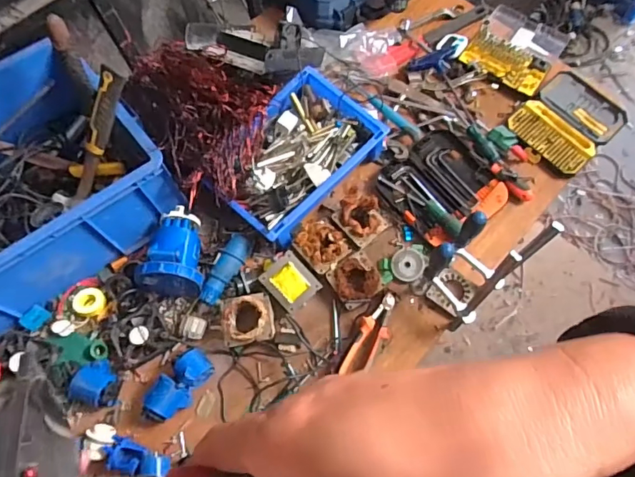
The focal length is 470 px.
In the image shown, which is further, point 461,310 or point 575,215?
point 575,215

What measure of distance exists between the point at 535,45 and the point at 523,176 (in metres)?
0.366

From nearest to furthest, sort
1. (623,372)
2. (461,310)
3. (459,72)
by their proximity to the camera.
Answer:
(623,372)
(461,310)
(459,72)

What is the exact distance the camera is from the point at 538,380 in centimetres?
12.7

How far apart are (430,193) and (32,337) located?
72.7 cm

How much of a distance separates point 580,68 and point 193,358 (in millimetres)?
2058

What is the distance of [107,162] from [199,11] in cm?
74.2

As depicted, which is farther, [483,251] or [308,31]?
[308,31]

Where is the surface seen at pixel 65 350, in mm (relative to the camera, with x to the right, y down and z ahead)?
(-401, 182, 829)

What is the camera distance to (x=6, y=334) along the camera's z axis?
0.818 m

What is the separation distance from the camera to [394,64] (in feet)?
3.399

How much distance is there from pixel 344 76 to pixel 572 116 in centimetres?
50.1

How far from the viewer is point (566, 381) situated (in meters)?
0.124

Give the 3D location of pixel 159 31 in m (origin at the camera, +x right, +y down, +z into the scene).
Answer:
(-0.432, -0.582, 1.401)

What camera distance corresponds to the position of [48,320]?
855mm

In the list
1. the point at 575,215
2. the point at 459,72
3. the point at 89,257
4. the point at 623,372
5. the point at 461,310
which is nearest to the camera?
the point at 623,372

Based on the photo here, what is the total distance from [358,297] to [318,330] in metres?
0.093

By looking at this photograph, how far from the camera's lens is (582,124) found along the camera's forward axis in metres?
0.958

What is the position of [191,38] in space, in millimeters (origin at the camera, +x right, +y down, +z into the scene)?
(-233, -382, 948)

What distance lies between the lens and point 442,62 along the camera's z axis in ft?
3.411

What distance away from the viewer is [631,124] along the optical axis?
1804 millimetres

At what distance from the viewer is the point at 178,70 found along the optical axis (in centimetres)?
83.6

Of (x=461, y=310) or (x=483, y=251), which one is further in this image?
(x=483, y=251)
